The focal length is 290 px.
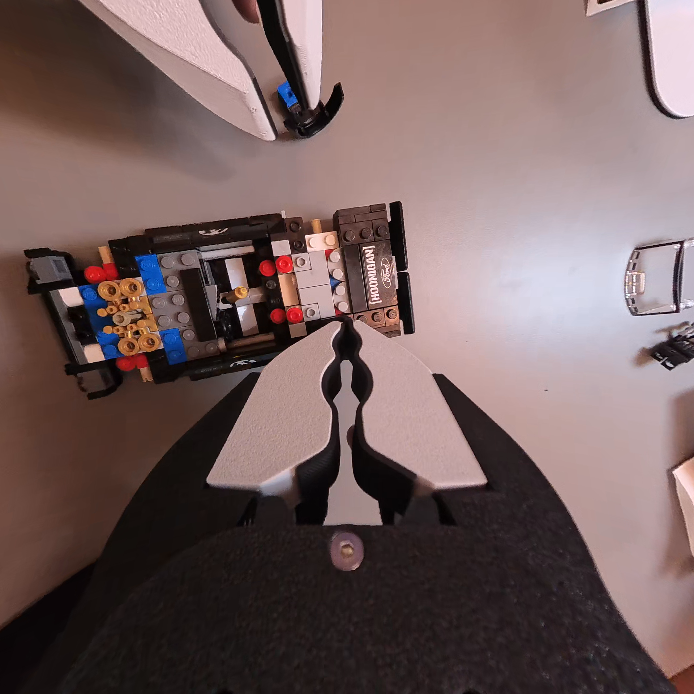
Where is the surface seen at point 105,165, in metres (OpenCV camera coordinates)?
(-0.112, -0.084, 0.135)

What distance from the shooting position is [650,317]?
0.215m

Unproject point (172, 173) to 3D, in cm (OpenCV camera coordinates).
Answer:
(-8.4, -8.4, 14.1)

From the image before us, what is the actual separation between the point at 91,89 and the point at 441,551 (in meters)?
0.212

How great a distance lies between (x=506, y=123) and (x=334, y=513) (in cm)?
26.1

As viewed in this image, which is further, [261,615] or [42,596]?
[42,596]

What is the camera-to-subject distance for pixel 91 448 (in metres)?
0.158

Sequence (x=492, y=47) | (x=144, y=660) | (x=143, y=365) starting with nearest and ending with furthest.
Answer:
1. (x=144, y=660)
2. (x=143, y=365)
3. (x=492, y=47)

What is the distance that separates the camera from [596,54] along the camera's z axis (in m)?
0.168

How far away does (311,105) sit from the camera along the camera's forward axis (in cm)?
10.6

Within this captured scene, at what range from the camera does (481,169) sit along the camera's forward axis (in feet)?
0.555

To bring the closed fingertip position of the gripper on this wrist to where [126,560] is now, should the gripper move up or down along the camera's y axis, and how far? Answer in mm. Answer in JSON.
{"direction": "down", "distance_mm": 46}

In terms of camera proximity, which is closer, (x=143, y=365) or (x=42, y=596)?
(x=143, y=365)

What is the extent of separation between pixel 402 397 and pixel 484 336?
0.130 metres

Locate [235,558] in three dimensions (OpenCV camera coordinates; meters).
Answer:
(-0.019, 0.035, 0.049)

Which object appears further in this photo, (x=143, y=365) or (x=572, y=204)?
(x=572, y=204)

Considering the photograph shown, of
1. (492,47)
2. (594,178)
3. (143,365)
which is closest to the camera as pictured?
(143,365)

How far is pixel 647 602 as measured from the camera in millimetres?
284

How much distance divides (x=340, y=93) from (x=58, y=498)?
0.834ft

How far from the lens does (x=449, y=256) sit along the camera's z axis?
0.176 metres

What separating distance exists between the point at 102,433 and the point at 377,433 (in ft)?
0.541

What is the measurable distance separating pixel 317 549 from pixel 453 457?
3.7 centimetres

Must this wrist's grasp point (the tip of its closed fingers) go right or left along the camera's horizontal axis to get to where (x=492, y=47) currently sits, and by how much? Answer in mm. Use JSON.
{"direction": "right", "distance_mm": 79}

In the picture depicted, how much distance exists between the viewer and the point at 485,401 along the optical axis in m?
0.202

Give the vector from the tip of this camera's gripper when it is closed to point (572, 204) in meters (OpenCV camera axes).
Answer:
(0.143, -0.082, 0.040)

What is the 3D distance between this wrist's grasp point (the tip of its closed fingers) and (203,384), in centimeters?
8.7

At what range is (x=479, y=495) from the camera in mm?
62
